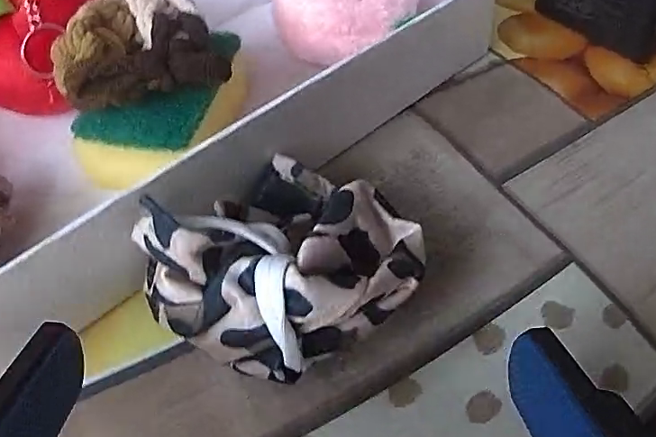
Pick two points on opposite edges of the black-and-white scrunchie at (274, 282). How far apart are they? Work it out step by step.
Actual size ≈ 6.9 cm
Opposite edges: (151, 310), (419, 226)
Size in the image = sqrt((419 - 151)^2 + (310 - 226)^2) = 281 px
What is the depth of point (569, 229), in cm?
15.7
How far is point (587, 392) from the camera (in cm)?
8.1
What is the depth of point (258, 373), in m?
0.124
